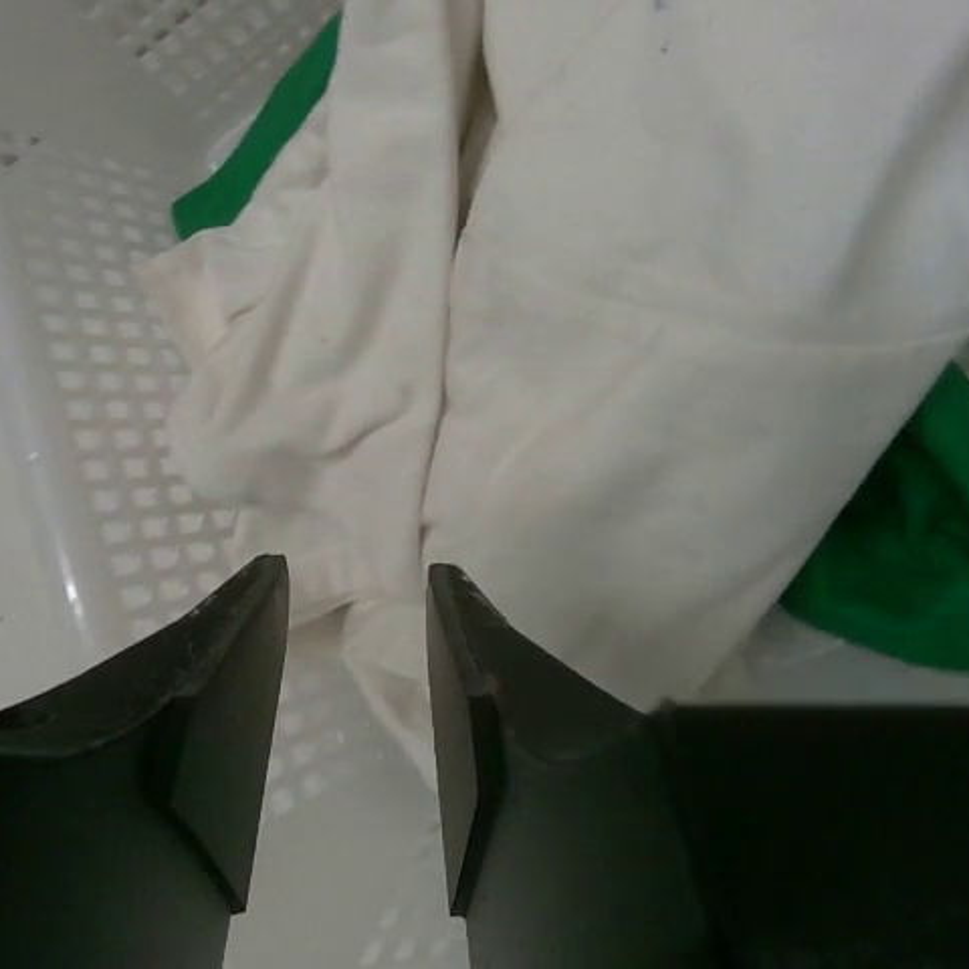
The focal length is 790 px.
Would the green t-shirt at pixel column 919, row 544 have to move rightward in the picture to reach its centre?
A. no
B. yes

A

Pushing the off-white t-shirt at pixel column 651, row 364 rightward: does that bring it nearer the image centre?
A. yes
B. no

B

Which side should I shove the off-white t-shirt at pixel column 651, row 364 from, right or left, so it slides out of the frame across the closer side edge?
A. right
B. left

B

